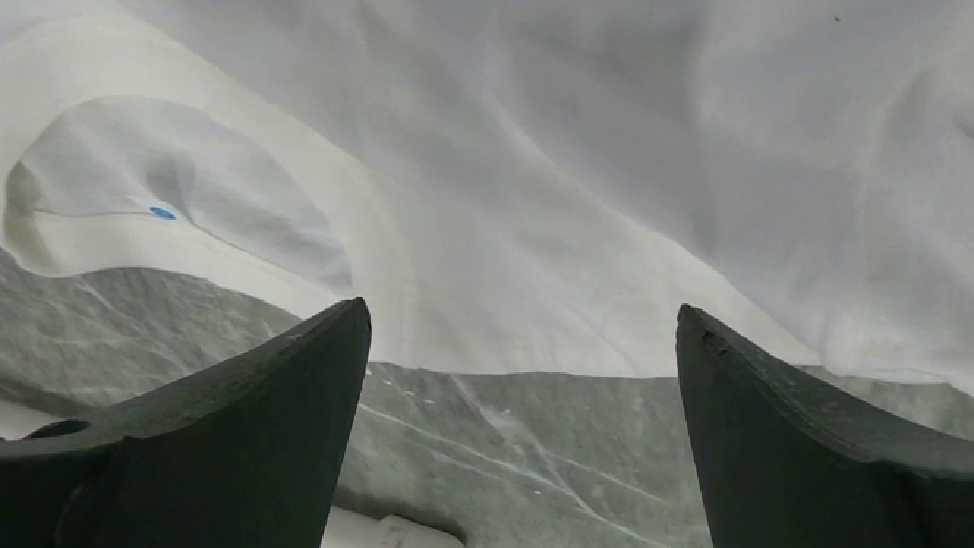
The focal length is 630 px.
How far away from the viewer does the garment at pixel column 804, row 93 sit (inches)? 6.0
Test item: indicate whether the garment at pixel column 804, row 93 is located left or right of the gripper. right
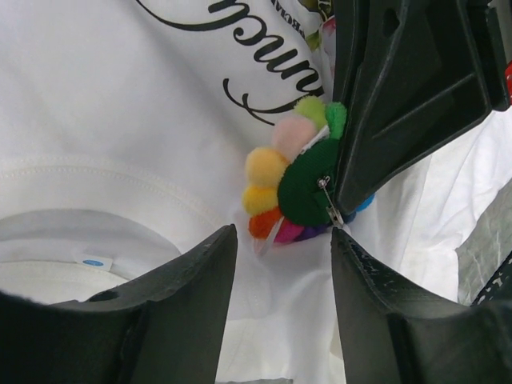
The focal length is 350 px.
How far away from the viewer does the white cotton T-shirt at pixel column 120, row 107 sit (inches)? 6.6
Test item: indicate whether the white cotton T-shirt at pixel column 120, row 107 is located left or right of the gripper. left
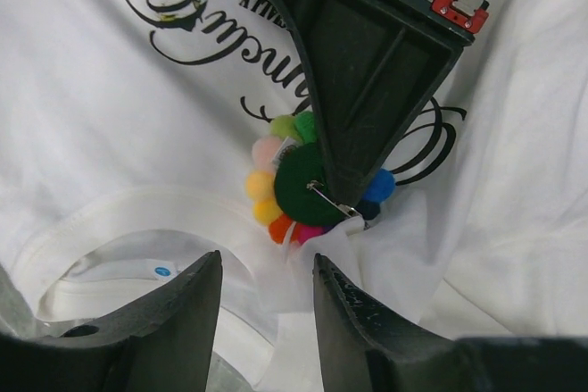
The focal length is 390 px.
How far away from the viewer does the white cotton T-shirt at pixel column 90, row 106 sit (inches)? 8.8
Test item: indicate whether the white cotton T-shirt at pixel column 90, row 106 is located left or right of the gripper. left
